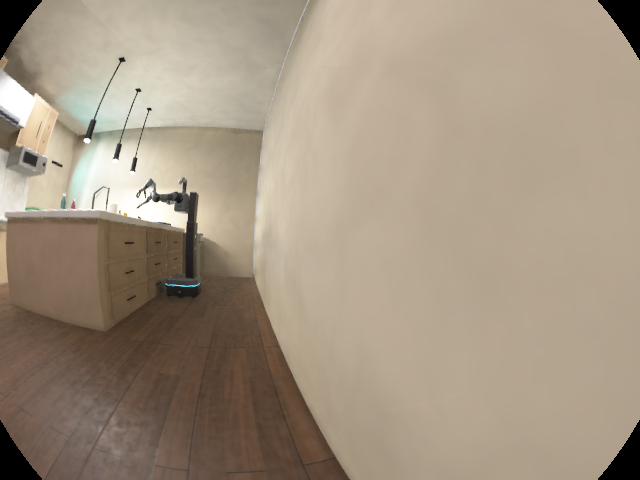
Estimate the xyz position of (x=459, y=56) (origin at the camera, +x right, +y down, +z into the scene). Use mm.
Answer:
(210, -276, 202)

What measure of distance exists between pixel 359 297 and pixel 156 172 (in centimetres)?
504.8

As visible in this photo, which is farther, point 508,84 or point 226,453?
point 226,453

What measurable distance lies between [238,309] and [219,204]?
273.7cm

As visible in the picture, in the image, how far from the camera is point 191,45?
5.657ft

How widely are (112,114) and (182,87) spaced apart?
6.658 feet

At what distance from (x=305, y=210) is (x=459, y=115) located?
0.75 meters

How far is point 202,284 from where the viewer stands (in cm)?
325.9

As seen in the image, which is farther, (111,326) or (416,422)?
(111,326)

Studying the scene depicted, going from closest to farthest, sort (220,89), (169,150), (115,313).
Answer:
(115,313), (220,89), (169,150)

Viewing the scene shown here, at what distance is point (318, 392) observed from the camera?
696mm

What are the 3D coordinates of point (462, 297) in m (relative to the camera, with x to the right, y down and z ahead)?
(0.183, 0.074, 0.236)

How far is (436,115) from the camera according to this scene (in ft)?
0.89

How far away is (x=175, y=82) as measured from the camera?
2384 mm

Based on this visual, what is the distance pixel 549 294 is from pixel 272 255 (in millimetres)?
1823

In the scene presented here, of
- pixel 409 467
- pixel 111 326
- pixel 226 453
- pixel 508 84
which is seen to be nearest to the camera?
pixel 508 84

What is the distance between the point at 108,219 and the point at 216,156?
3469 millimetres

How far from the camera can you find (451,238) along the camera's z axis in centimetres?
26.1

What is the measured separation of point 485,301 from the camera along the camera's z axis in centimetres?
20.2

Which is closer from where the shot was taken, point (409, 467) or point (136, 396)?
point (409, 467)

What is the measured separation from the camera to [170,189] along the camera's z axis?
380.6 centimetres

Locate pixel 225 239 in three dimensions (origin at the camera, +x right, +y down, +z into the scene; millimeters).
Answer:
(-1929, -10, 4234)

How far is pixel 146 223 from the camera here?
74.14 inches
